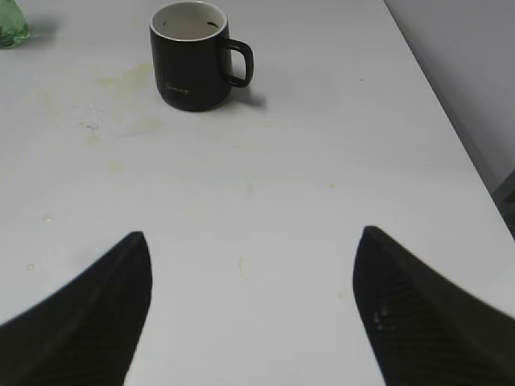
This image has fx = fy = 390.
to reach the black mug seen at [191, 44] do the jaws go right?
no

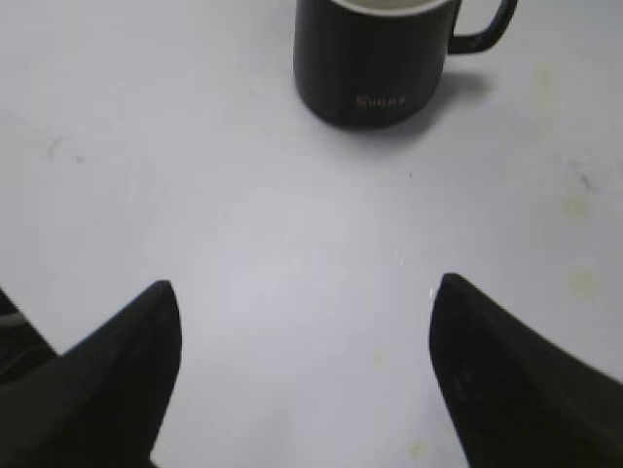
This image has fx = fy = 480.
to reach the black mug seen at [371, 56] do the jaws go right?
yes

